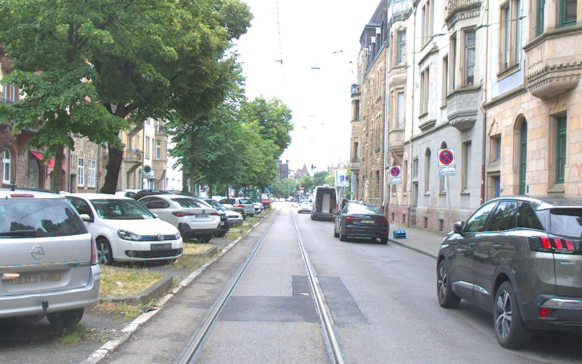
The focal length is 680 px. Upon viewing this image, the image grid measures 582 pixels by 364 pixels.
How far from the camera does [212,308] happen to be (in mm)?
9270

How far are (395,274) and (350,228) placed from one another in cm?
1125

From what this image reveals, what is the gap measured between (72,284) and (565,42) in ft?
44.6

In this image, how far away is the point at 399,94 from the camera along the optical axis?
40.7m

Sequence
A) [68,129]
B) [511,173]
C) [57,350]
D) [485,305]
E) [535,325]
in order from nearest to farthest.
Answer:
1. [57,350]
2. [535,325]
3. [485,305]
4. [68,129]
5. [511,173]

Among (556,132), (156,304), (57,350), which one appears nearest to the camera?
(57,350)

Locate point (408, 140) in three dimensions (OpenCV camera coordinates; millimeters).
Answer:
(6678, -2222, 38534)

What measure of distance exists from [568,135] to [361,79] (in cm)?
4780

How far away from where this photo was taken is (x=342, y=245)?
22963 mm

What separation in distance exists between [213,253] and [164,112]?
6376 millimetres

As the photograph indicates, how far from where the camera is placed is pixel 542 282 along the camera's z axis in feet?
21.9

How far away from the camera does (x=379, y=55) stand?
50.9 metres

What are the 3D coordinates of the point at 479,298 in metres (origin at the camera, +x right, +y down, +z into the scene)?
(2.35, 1.38, 8.35)

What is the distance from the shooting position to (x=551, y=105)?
17834 millimetres

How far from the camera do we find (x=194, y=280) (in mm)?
12076

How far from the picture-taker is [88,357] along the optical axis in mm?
6135

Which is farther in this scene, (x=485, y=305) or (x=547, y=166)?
(x=547, y=166)

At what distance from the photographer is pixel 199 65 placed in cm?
1768

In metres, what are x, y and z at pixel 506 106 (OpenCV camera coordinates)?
(6.86, -2.28, 21.47)

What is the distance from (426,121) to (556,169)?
1500 centimetres

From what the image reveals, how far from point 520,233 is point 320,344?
2.44 m
